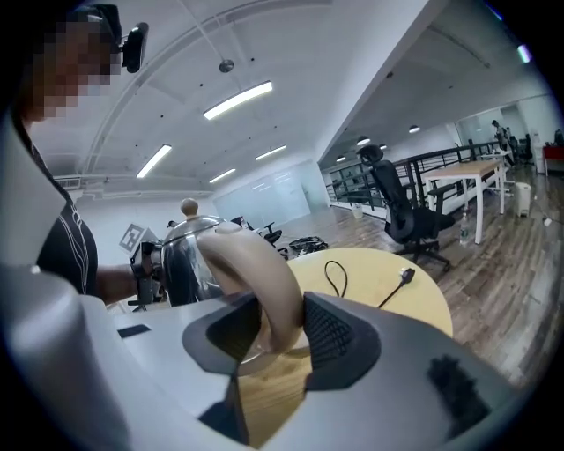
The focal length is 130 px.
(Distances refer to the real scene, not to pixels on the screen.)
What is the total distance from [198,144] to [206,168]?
2.02m

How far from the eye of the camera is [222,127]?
3.01 m

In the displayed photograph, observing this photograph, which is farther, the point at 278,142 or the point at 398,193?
the point at 278,142

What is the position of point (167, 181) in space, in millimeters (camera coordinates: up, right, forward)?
(1466, -3881, 3529)

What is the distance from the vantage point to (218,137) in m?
3.42

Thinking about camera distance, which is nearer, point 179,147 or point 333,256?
point 333,256

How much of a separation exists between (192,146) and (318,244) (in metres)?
4.38

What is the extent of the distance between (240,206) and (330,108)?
473.5cm

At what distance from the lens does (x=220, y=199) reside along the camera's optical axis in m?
5.56

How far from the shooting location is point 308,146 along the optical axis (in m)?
5.07

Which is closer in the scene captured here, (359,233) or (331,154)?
(359,233)

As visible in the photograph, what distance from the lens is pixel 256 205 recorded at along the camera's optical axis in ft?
18.25

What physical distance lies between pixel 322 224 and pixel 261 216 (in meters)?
2.91

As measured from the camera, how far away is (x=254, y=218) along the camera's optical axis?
18.517ft

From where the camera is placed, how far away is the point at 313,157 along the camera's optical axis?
16.990ft

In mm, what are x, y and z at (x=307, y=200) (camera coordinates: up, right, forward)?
(1012, 1036, 5464)

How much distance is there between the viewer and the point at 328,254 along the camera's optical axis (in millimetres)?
509

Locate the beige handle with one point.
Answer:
(260, 283)
